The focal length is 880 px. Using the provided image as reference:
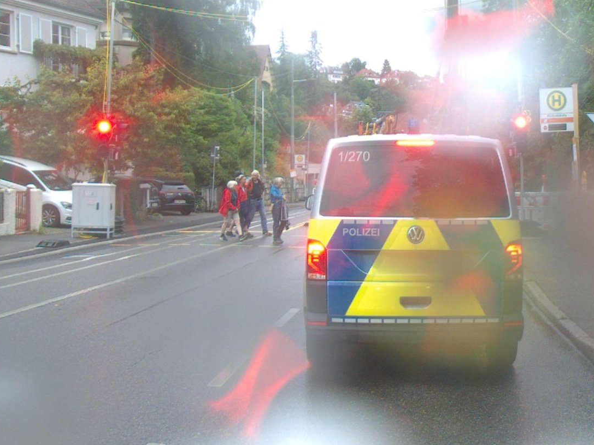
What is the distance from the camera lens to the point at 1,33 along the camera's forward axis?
37.2 meters

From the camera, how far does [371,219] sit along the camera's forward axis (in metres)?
6.97

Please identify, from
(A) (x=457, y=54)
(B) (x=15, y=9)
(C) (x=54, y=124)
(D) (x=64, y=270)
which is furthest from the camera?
(A) (x=457, y=54)

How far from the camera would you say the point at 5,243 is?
2097cm

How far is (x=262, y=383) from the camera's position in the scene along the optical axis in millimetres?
6925

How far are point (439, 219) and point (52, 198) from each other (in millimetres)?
22056

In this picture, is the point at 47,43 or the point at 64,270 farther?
the point at 47,43

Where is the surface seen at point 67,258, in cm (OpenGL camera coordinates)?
(-456, -68, -1833)

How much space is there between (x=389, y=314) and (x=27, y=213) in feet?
61.3

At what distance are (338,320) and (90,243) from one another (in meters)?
15.2

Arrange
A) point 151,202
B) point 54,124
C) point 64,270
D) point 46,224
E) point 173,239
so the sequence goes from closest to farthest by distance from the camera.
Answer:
point 64,270 < point 173,239 < point 46,224 < point 54,124 < point 151,202

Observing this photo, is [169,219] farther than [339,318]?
Yes

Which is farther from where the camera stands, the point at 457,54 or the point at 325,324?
the point at 457,54

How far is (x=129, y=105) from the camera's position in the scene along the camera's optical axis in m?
28.4

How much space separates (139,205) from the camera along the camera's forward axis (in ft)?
105

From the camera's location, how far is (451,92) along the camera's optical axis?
56193mm

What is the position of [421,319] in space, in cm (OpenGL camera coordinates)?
(98, -74, -695)

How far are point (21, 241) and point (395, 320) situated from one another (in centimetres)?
1663

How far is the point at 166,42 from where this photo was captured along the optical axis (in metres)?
45.9

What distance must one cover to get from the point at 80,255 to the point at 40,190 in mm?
5960

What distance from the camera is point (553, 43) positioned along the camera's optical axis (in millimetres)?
32940

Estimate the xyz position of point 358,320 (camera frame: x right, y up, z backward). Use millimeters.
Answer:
(488, -737, -6977)

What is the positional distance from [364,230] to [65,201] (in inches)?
848
